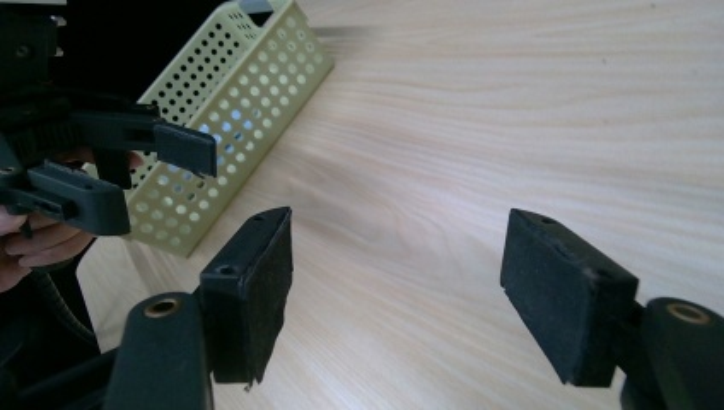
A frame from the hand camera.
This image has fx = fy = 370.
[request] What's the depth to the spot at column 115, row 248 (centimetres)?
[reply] 49.7 cm
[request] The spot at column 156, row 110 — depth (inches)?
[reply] 9.5 in
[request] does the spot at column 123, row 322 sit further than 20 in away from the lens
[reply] no
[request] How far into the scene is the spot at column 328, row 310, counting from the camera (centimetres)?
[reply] 25.0 cm
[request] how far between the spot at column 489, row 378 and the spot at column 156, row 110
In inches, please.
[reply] 9.9 in
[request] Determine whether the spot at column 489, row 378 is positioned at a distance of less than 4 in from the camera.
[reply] no
